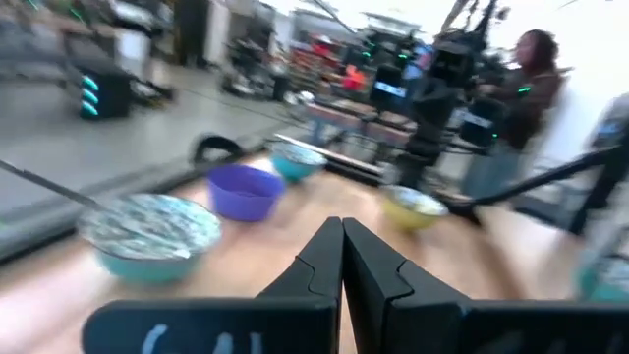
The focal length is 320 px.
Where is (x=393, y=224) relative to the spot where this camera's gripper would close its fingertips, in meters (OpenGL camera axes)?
(0.133, -0.063, -0.484)

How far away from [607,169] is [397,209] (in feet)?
1.49

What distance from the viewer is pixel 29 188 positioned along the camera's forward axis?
1.88m

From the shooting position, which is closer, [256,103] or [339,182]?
[339,182]

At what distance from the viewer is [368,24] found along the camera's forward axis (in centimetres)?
398.4

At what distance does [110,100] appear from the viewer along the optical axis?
10.484 feet

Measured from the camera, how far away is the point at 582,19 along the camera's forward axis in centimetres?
274.2

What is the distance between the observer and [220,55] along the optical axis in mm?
4846

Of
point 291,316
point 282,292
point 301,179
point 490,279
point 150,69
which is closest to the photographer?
point 291,316

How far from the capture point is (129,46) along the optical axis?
13.166 feet

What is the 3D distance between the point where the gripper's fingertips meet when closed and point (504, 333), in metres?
0.07

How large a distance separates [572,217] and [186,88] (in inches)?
197.69

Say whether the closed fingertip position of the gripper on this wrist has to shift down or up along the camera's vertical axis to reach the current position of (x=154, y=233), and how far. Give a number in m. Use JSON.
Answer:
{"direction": "down", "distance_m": 0.041}

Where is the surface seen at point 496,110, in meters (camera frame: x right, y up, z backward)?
(0.239, 0.093, -0.420)

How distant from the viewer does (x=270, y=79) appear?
4773 mm

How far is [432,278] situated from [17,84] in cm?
449.3

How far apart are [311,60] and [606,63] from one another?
10.538 ft

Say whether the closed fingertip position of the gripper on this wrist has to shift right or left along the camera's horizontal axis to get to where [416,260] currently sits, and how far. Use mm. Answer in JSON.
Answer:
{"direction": "right", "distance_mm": 145}

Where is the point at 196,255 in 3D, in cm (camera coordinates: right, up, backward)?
(-11.4, -7.1, -30.2)

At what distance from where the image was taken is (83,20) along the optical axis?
124.10 inches

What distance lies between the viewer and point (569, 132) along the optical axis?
2990 millimetres

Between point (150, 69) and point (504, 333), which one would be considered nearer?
point (504, 333)

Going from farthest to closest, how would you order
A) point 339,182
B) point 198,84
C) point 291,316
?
1. point 198,84
2. point 339,182
3. point 291,316

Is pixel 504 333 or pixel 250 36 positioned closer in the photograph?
pixel 504 333

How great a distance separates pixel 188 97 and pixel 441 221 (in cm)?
488.4

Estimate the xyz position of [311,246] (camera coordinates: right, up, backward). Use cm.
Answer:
(-0.1, -1.7, -8.1)

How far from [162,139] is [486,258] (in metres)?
3.21
